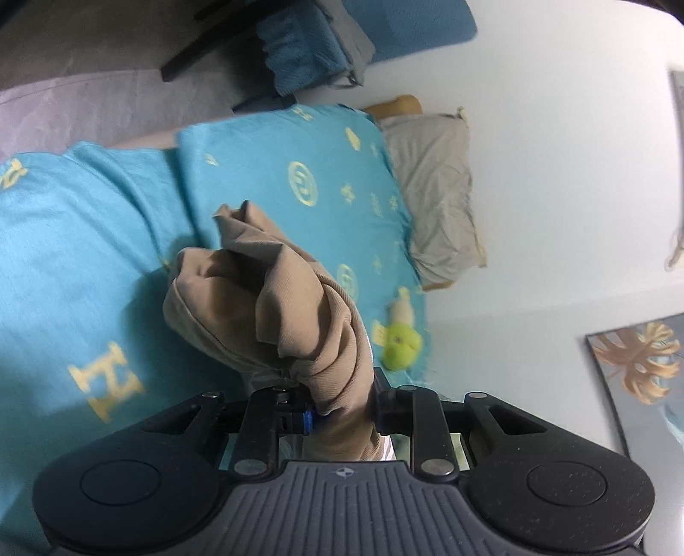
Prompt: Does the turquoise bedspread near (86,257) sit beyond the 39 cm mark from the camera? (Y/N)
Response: N

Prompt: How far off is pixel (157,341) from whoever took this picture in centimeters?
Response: I'd say 21.6 cm.

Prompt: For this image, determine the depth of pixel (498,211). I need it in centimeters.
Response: It's 121.8 cm away.

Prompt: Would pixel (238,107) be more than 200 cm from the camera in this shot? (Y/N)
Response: N

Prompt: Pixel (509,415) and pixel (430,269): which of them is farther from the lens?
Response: It would be pixel (430,269).

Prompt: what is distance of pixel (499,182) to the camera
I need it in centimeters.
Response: Maybe 115.3 cm.

